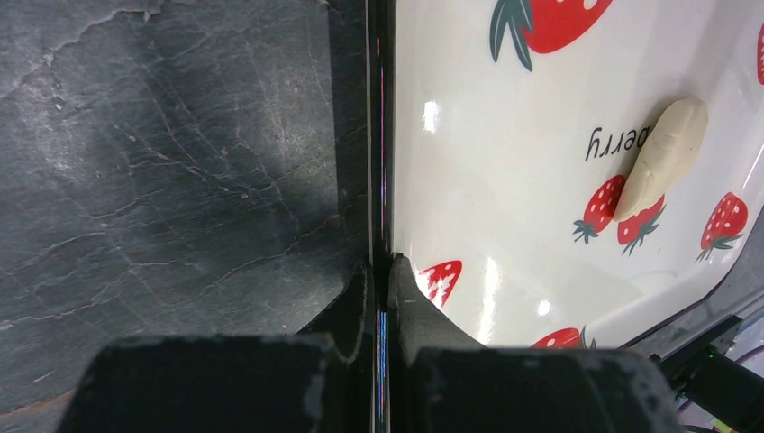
Measured from the fingertips, the dough is 7 inches away.
